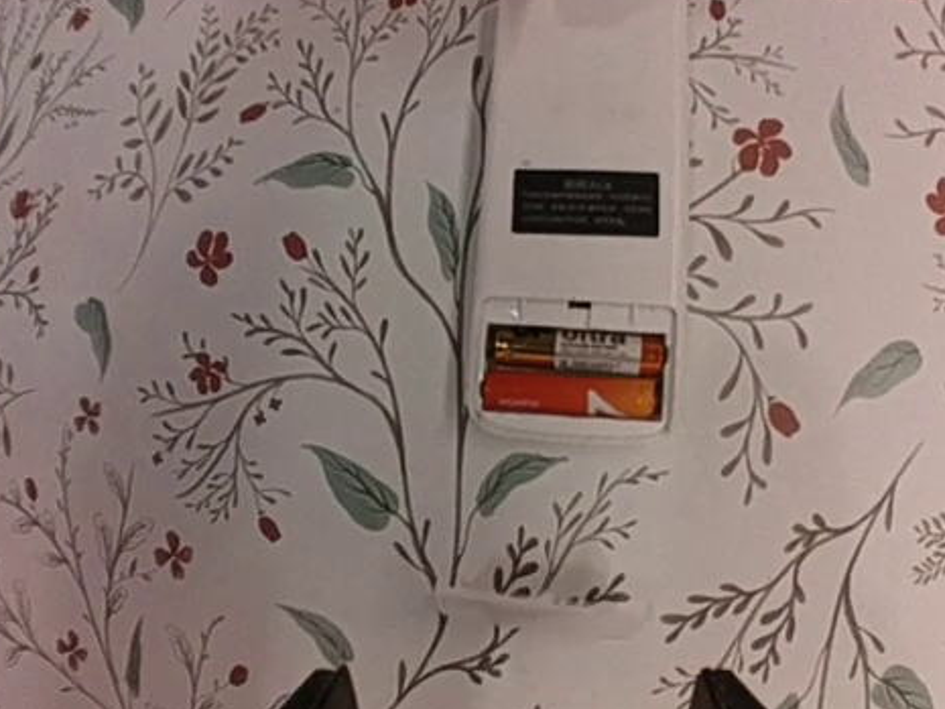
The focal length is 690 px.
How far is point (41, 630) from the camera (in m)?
0.192
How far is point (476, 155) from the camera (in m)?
0.194
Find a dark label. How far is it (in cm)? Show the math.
Pixel: (574, 204)
Endpoints: (515, 201), (657, 205)
Size in pixels = √((657 − 515)² + (205 − 201)²) = 142 px
Real size ≈ 3.6 cm
Distance = focal length × real size ÷ size in pixels = 690 × 3.6 ÷ 142 = 17.5 cm
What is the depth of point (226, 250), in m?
0.198
